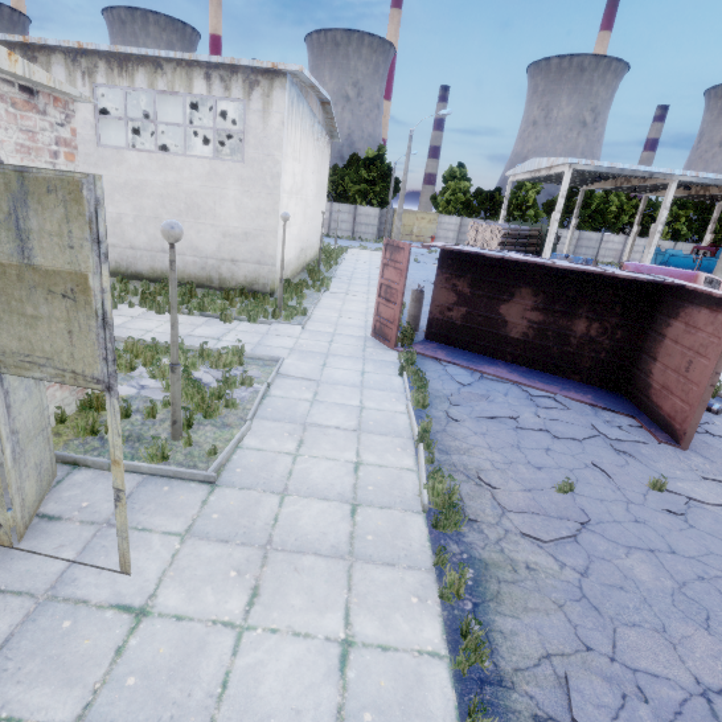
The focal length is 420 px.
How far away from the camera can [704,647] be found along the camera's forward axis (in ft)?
15.4

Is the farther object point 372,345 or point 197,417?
point 372,345

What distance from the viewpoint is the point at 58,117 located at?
5923 millimetres

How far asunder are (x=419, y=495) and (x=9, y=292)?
5.44 m

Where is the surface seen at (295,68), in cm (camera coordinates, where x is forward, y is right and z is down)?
(1384, -220, -985)

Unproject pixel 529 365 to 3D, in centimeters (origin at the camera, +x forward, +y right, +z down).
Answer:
(1215, 473, 11)

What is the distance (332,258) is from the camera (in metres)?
29.7

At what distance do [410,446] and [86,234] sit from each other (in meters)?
5.96

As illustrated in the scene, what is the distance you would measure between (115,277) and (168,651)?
656 inches

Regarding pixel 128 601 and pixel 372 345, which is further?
pixel 372 345

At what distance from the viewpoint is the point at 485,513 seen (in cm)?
622

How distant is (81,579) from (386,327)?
9568mm

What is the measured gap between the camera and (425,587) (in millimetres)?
4872

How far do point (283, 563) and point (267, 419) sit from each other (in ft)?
10.9

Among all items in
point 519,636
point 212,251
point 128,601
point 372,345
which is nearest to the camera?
point 128,601

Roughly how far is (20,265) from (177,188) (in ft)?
46.8

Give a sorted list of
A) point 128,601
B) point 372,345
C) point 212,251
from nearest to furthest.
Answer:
1. point 128,601
2. point 372,345
3. point 212,251

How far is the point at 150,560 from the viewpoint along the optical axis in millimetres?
4677

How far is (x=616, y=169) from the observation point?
2861 centimetres

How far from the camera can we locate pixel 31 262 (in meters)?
3.28

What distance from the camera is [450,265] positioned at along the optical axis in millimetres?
12606

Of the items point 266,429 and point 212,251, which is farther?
point 212,251

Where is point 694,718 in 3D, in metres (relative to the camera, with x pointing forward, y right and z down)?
(3.99, 2.96, 3.17)
